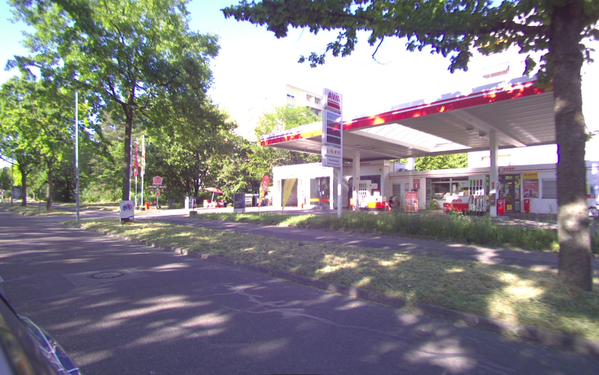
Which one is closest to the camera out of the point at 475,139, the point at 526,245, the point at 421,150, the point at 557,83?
the point at 557,83

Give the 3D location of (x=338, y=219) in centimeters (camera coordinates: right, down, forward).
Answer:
(194, 143, 1375)

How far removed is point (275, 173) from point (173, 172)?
11.8m

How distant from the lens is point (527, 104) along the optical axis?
12.7 metres

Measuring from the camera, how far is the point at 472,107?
13211 millimetres

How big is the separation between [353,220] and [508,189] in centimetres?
1478

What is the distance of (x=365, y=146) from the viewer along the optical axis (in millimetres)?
23483

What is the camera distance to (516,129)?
17.4m

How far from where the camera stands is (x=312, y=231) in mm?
12411

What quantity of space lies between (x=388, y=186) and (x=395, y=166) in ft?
7.19

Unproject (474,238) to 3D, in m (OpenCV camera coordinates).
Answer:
(5.47, 1.55, 9.49)

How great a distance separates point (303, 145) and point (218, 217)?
8.17m

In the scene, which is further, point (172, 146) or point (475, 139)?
point (172, 146)

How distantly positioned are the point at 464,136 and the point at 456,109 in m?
7.58

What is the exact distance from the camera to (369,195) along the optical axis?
22.0m

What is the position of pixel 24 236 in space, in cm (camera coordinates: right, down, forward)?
(-956, 171, 1101)

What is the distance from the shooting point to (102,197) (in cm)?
5406

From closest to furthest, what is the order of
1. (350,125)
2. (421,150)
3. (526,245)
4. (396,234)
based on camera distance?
(526,245), (396,234), (350,125), (421,150)

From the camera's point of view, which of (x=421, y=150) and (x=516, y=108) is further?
(x=421, y=150)

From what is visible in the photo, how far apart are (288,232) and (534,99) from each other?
1080 centimetres

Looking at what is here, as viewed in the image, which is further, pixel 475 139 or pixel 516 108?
pixel 475 139

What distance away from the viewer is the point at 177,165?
3321 centimetres

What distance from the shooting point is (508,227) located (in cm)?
982
